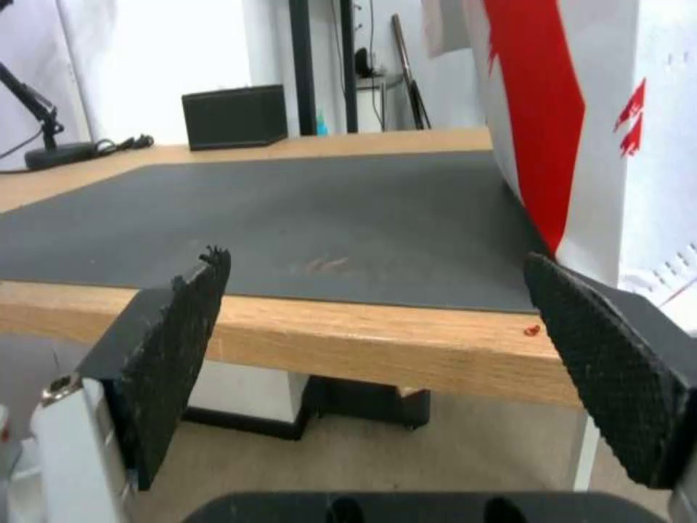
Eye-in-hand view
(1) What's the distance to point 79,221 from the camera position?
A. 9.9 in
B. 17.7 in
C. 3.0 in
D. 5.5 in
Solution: B.
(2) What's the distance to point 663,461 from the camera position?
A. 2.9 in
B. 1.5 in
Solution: A.
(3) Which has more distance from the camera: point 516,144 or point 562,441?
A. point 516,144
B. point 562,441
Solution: B.
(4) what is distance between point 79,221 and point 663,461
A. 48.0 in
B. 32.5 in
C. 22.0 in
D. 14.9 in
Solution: C.
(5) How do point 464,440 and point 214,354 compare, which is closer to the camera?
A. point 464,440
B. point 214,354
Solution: B.
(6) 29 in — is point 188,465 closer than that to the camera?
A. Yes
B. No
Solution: B.
